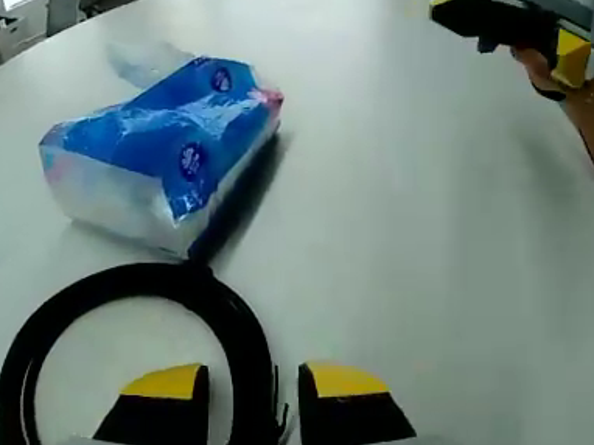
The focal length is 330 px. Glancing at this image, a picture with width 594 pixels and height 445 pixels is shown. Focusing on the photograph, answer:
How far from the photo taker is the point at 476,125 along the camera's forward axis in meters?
0.273

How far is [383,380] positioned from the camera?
0.124 m

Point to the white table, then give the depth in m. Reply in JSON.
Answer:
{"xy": [439, 223], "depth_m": 0.185}

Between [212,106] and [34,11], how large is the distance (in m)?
4.011

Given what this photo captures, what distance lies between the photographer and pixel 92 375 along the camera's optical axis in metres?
0.113

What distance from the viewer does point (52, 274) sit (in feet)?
0.479

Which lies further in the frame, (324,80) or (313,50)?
(313,50)

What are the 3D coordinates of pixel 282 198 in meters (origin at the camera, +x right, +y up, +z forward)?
(-0.009, 0.014, 0.194)

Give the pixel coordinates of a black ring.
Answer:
[81,316]

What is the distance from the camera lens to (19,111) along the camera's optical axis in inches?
11.53

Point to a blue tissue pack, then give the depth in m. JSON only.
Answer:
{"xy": [167, 148], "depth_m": 0.134}

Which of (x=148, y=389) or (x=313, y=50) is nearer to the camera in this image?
(x=148, y=389)

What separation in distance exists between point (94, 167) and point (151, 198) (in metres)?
0.033

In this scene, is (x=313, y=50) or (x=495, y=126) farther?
(x=313, y=50)

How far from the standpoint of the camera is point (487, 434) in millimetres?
104

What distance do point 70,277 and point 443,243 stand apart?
0.209 m

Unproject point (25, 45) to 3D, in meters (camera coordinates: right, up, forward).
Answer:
(-2.293, 1.532, 1.792)

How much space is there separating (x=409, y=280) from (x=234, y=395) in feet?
0.327

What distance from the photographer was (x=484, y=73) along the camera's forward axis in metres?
0.383

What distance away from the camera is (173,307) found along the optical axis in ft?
0.466
